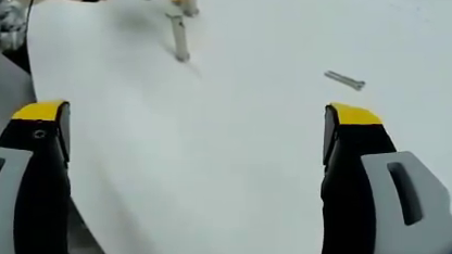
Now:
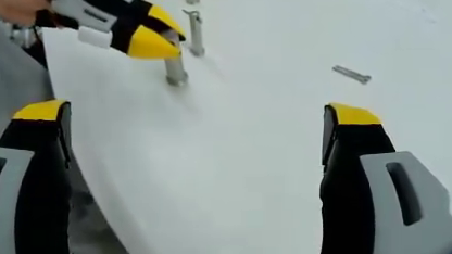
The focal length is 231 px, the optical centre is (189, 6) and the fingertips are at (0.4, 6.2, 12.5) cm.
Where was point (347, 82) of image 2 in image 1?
[340, 87]
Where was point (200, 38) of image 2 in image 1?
[184, 43]
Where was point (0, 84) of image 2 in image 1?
out of view
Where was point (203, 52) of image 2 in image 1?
[188, 57]
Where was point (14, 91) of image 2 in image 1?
[1, 96]
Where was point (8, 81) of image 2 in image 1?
out of view
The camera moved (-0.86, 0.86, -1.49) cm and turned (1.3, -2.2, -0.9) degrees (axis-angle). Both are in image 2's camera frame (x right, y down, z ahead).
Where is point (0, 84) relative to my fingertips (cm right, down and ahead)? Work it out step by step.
Match in image 1: out of view, so can't triangulate
Depth ≈ 20.3 cm
Right of the camera ≈ -23.6 cm
Down from the camera ≈ 9.7 cm
From the fingertips = (right, down, depth) - fingertips = (-23.6, 9.7, 20.3) - (0.4, 6.2, 12.5) = (-24.0, 3.5, 7.8) cm
Would closing now pinch that exact spot? no
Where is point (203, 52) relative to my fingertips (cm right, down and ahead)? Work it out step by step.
Match in image 1: (188, 57)
Lens distortion: too large to triangulate
Depth ≈ 30.8 cm
Right of the camera ≈ 1.9 cm
Down from the camera ≈ 6.3 cm
From the fingertips = (right, down, depth) - fingertips = (1.9, 6.3, 30.8) - (0.4, 6.2, 12.5) = (1.5, 0.1, 18.3) cm
Would closing now pinch that exact spot? no
